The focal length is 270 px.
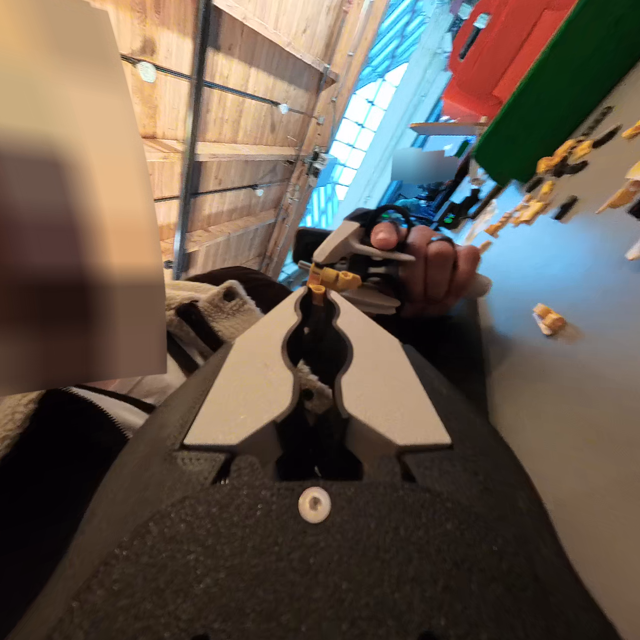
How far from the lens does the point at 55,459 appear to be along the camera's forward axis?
0.645ft

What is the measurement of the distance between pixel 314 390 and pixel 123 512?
0.808 feet

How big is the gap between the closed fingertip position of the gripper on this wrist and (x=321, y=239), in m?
0.16

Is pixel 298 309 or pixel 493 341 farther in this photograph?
pixel 493 341

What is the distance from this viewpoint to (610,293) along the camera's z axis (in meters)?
0.16

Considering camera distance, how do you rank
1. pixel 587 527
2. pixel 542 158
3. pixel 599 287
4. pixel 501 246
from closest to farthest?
pixel 587 527, pixel 599 287, pixel 501 246, pixel 542 158

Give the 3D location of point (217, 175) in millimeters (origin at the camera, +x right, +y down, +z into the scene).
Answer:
(-1450, -2043, 3787)

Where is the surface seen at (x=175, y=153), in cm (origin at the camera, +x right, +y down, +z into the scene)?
(-145.6, -167.3, 269.9)

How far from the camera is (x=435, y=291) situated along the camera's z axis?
220 mm

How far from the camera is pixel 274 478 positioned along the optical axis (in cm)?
24.5

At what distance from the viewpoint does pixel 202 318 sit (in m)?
0.32

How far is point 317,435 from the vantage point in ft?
0.88

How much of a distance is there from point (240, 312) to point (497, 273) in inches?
12.60

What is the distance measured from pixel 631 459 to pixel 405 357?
0.10 m

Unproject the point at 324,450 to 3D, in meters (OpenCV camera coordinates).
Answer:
(0.004, 0.126, 0.259)

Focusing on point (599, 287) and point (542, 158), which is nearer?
point (599, 287)

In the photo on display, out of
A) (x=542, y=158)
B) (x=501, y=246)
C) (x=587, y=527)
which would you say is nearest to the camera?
(x=587, y=527)

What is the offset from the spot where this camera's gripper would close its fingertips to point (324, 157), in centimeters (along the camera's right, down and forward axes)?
(7.7, -273.1, 438.5)

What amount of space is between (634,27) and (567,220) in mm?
312

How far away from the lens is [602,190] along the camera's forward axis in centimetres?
23.6

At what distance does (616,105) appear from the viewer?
32.1 cm

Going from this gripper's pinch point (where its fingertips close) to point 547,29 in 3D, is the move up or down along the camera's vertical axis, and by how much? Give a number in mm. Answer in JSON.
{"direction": "up", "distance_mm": 754}

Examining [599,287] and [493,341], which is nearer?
[599,287]

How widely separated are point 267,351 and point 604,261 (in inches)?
9.20

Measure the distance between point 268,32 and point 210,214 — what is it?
88.19 inches

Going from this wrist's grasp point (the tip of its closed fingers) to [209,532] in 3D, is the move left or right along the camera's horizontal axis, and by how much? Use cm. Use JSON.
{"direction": "left", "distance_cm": 1.8}

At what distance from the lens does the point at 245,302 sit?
0.34m
